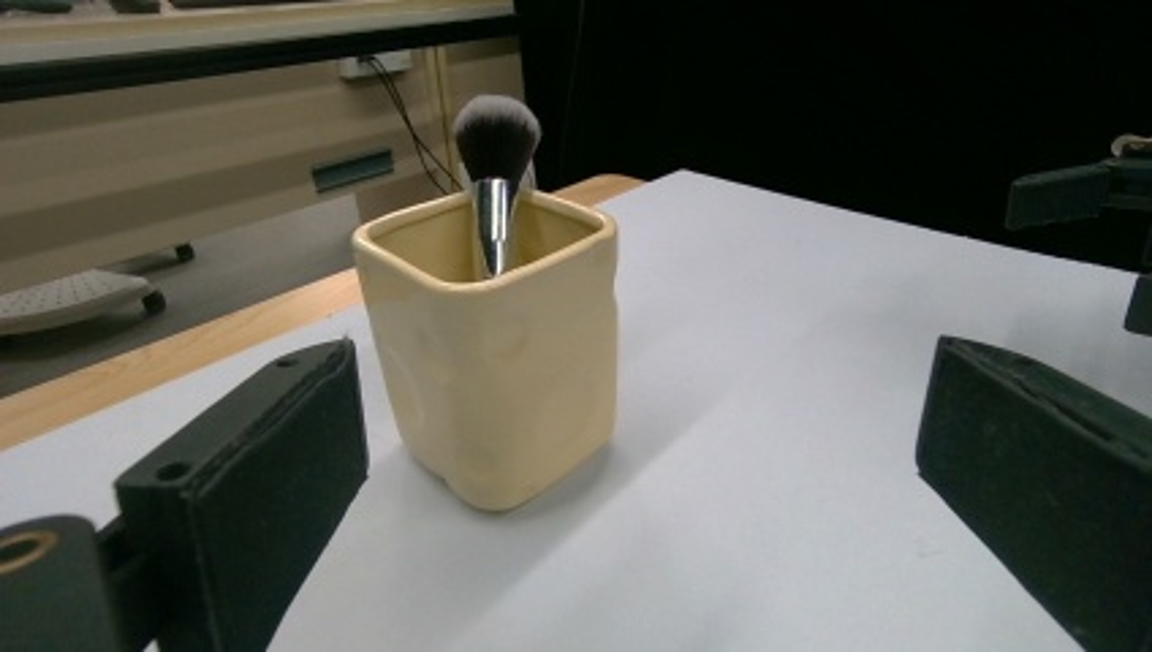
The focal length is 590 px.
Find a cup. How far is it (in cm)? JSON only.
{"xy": [493, 362], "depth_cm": 19.7}
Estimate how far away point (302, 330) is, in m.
0.372
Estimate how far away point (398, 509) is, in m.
0.248
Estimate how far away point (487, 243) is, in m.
0.242
